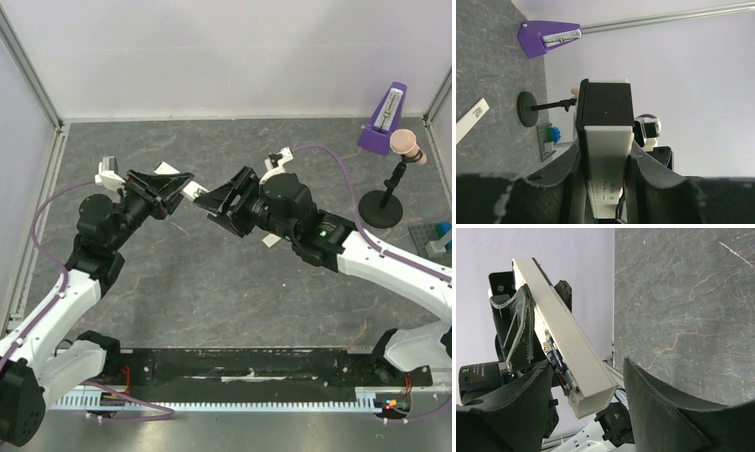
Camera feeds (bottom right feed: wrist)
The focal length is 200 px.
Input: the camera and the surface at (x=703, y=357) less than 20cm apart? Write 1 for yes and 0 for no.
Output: 0
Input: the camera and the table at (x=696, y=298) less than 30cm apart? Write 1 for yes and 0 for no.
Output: 0
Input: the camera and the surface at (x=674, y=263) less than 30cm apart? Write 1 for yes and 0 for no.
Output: 0
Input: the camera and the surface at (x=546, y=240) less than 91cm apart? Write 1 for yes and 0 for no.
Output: 1
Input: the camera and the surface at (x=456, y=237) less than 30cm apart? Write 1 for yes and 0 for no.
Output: 0
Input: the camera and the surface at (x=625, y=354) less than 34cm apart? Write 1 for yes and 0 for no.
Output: 0
